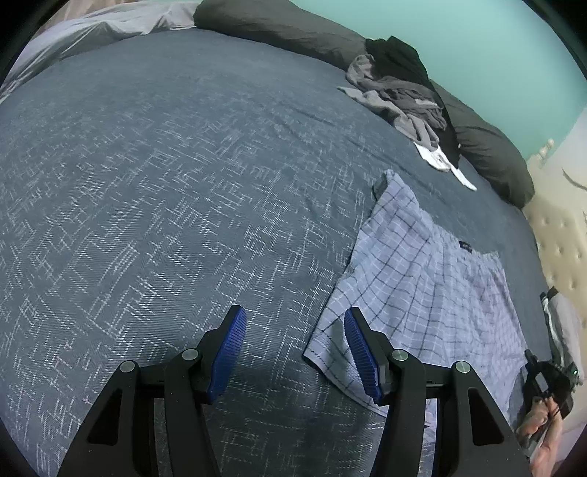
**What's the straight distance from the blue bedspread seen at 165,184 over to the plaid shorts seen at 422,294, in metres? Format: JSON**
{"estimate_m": 0.223}

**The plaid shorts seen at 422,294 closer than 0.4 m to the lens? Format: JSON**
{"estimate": true}

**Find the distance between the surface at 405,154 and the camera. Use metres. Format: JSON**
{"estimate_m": 0.361}

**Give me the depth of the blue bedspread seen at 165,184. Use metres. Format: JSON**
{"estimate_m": 0.138}

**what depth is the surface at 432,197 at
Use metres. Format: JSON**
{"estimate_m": 0.309}

